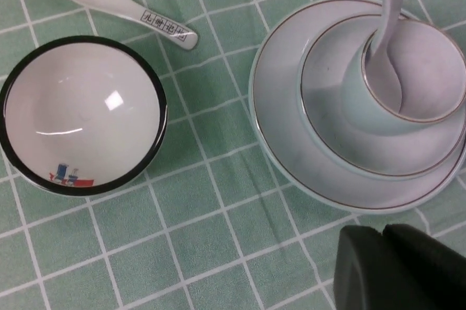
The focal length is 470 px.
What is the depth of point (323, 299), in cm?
35.5
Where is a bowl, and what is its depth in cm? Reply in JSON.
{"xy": [83, 108], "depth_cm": 35.2}
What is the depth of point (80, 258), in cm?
34.7
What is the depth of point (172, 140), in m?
0.38
